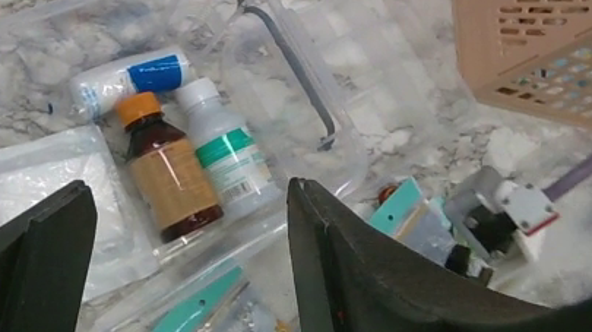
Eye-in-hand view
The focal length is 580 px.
Suppose the orange cap at [139, 106] is moved to where the white bottle at [230, 155] now sits. Which way does it go in the image, right or left?
right

Measuring sideways from the orange cap at [139, 106], which edge of the frame, right or left, could a ruler reach only in the longest distance?
right

